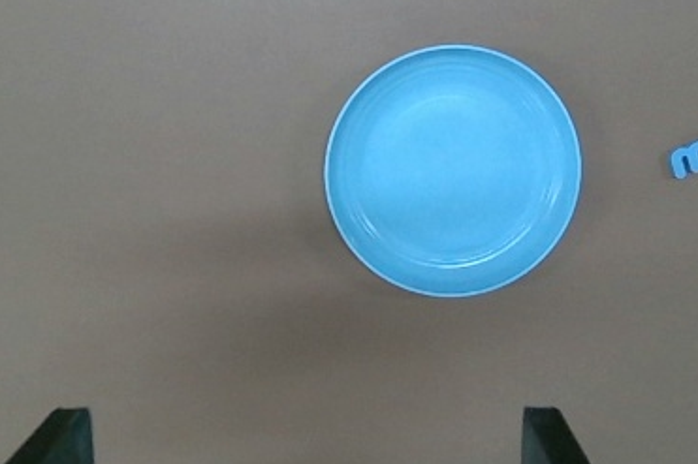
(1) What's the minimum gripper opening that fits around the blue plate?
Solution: Somewhere near 0.196 m.
